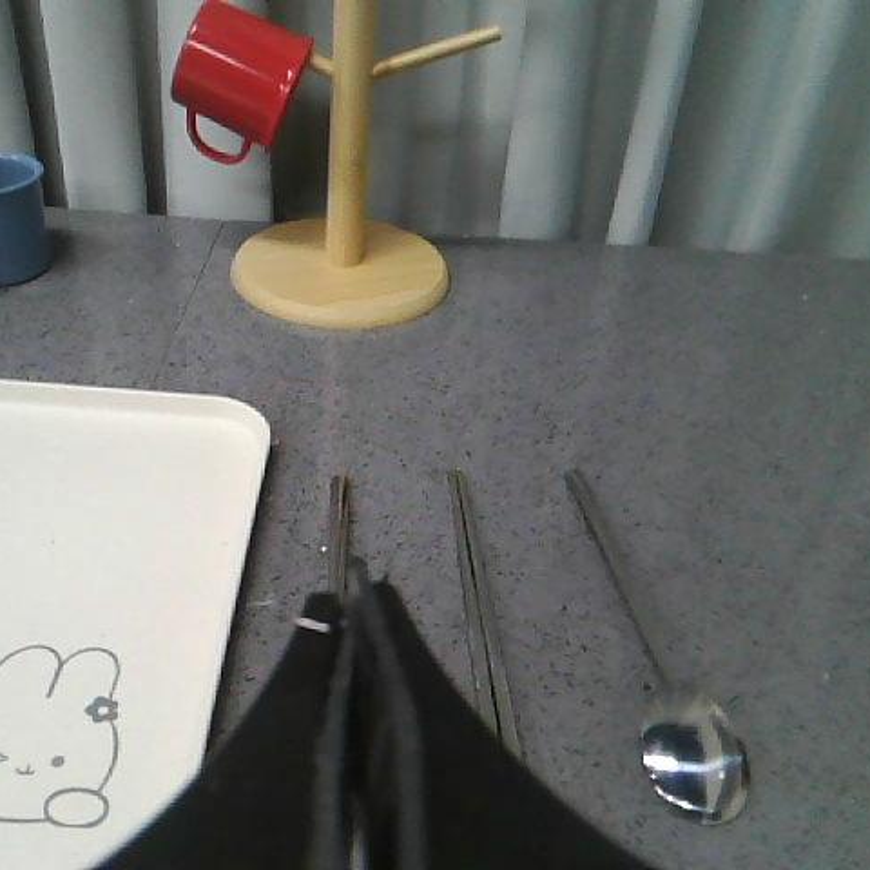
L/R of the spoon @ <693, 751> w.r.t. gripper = Right
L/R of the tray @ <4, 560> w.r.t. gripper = Left
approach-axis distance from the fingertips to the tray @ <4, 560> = 9.3 inches
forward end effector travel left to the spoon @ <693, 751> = 6.4 inches
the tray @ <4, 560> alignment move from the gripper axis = 5.8 inches left, 4.8 inches down
